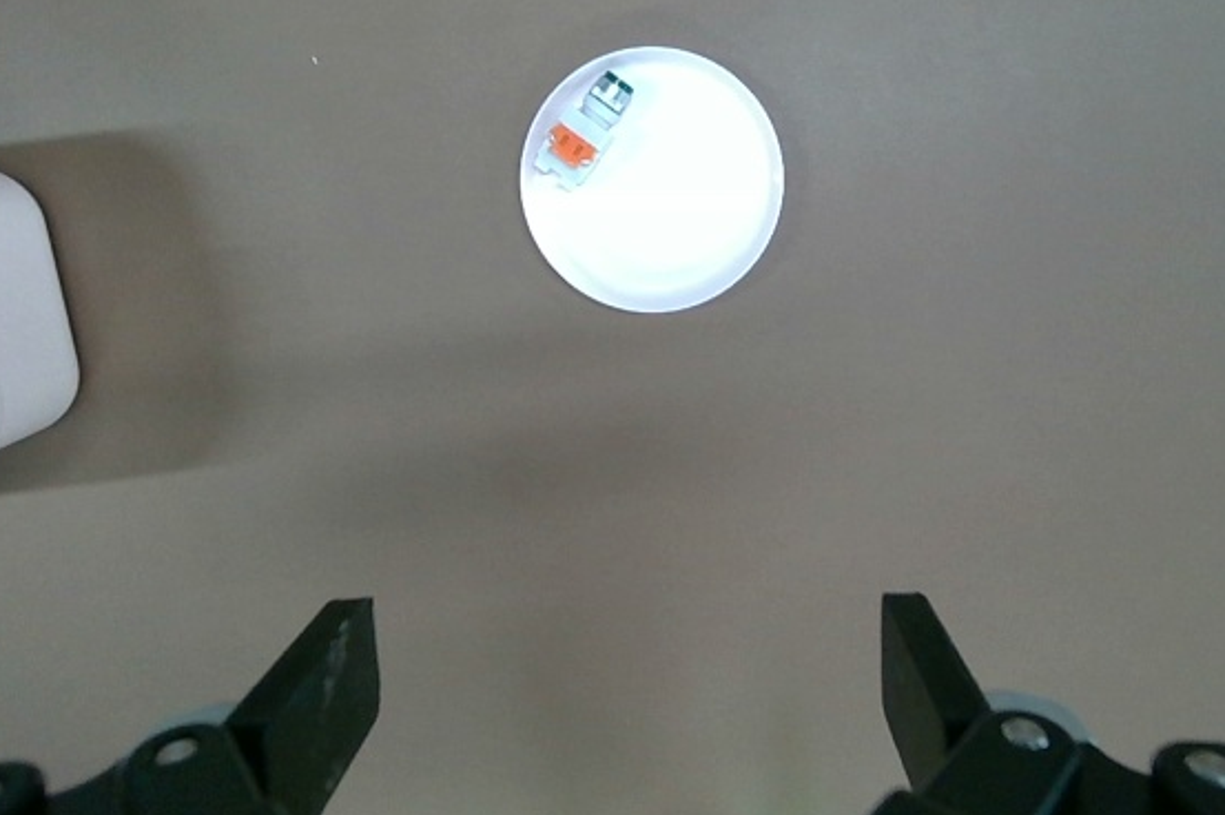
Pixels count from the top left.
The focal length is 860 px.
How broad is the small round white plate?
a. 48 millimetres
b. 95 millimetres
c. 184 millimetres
c. 184 millimetres
